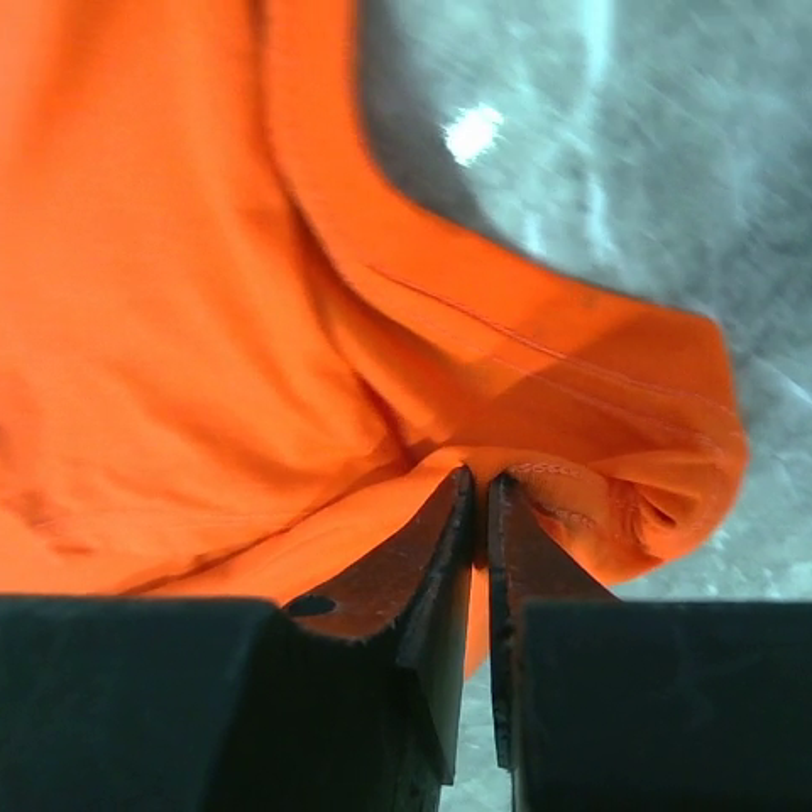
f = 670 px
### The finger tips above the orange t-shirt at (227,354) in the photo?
No.

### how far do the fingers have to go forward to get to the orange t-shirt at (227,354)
Approx. 0.046 metres.

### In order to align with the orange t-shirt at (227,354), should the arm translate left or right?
My answer: left.

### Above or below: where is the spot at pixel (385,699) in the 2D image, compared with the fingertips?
The spot at pixel (385,699) appears below the fingertips in the 2D image.

